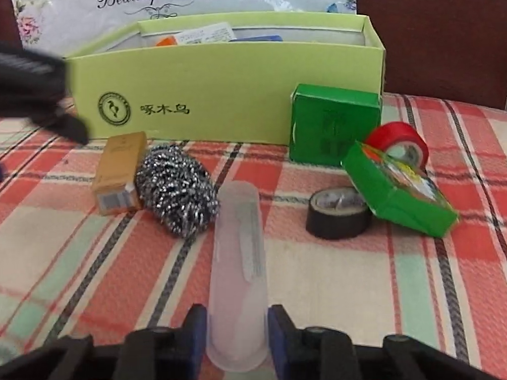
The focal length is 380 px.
Question: What horizontal direction, left or right, takes the brown box at (114, 190) to the yellow tablet box at (207, 92) in this picture?
Answer: Right.

Question: With the black tape roll at (339, 212) as the fixed target, is the yellow tablet box at (207, 92) moved down or up in the image?
Answer: Down.

Question: Is the green box at (330, 119) wider than 3.3 centimetres in width? Write 1 for yes and 0 for no.
Answer: 1

